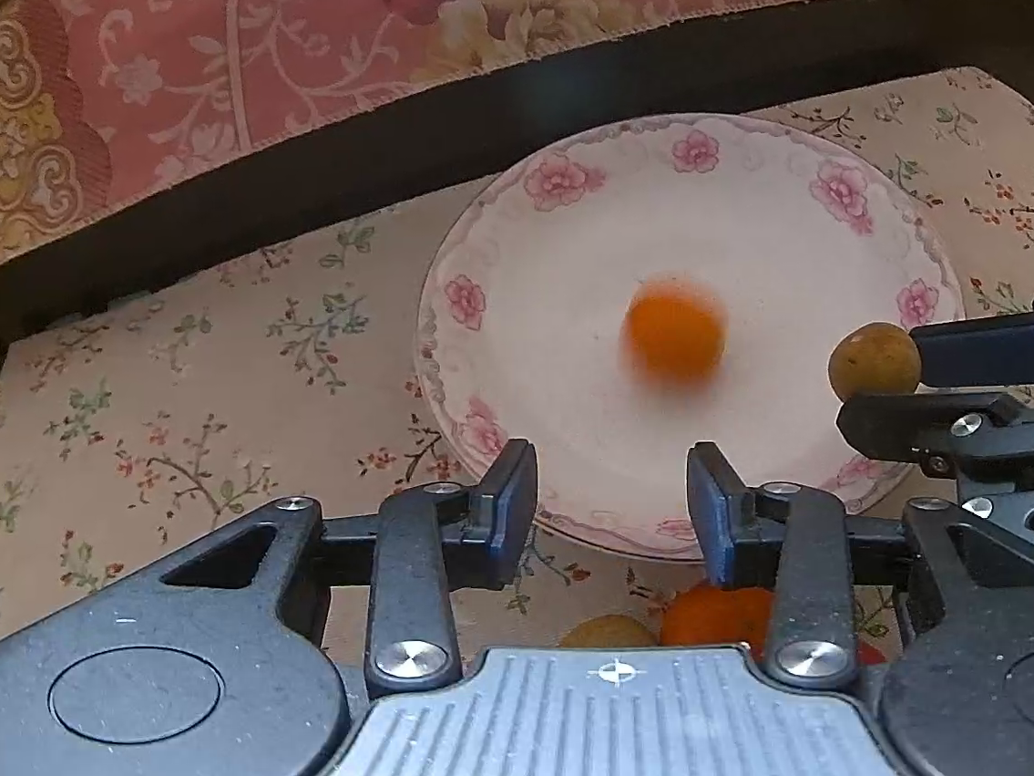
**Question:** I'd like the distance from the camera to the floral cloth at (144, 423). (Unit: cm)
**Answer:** 23.4

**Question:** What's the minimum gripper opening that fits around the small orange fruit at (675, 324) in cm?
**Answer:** 3.4

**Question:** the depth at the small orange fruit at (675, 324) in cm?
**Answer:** 21.9

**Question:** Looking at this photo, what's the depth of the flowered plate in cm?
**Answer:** 25.4

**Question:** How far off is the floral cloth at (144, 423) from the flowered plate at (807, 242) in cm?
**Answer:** 28.3

